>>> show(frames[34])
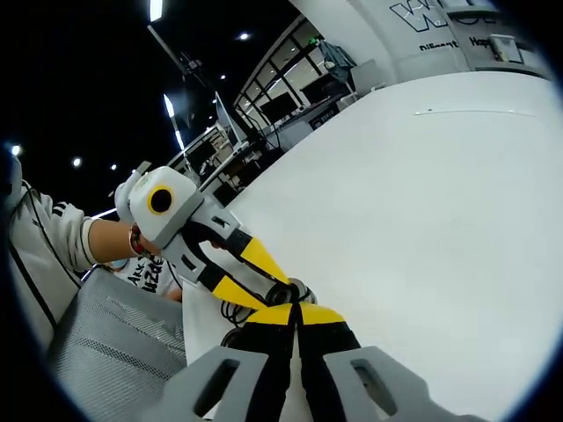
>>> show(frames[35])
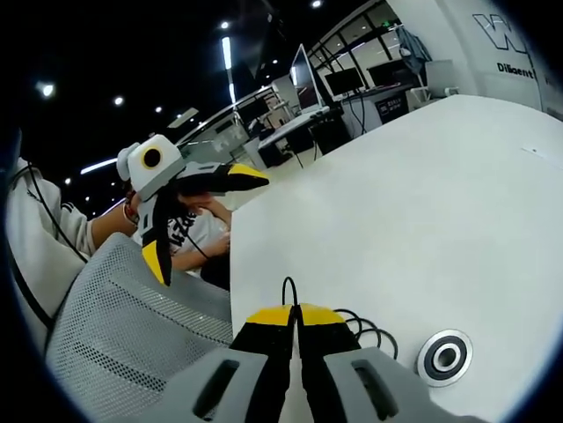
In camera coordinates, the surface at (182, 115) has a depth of 3666 millimetres.
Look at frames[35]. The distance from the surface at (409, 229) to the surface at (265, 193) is 372 millimetres.
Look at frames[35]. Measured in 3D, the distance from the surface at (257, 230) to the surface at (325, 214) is 137 millimetres.
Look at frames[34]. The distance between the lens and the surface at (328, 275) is 153 millimetres.
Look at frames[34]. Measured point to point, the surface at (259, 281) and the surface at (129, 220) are 163 millimetres apart.
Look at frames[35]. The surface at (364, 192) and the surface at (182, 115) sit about 5107 millimetres from each other.
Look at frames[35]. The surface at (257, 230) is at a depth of 347 millimetres.
